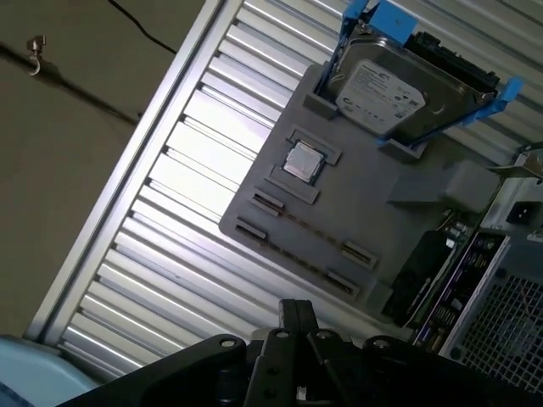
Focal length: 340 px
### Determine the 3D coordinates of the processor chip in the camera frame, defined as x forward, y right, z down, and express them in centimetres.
[34.4, 3.3, -4.7]

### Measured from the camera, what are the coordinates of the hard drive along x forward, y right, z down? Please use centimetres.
[24.9, 9.9, -8.5]

